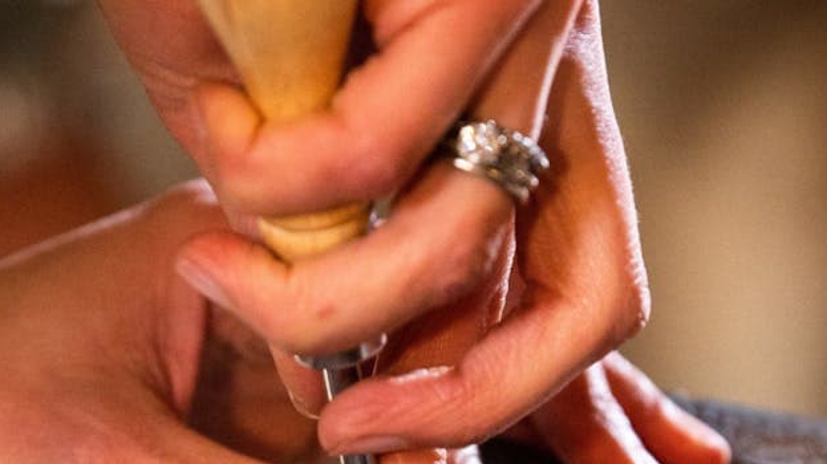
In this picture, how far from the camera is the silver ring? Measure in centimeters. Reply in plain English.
That's 36.9 centimetres.
